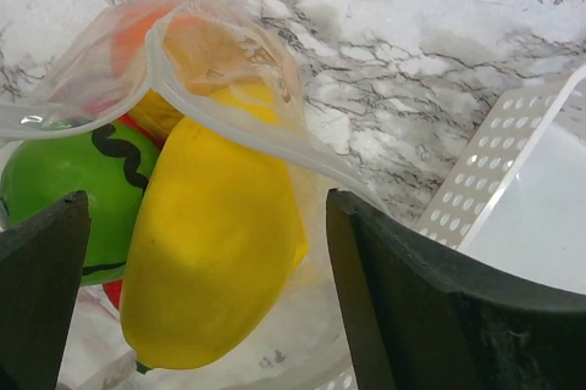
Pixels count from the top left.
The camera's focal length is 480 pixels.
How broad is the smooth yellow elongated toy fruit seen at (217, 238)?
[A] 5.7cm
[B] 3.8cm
A
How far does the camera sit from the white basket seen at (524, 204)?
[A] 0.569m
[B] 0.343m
B
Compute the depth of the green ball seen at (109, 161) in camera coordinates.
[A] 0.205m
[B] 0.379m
A
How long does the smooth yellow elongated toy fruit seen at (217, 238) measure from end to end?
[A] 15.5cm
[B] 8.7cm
B
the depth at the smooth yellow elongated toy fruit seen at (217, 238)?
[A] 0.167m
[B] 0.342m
A
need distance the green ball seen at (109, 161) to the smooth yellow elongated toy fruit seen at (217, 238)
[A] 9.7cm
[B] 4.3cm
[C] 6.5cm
C
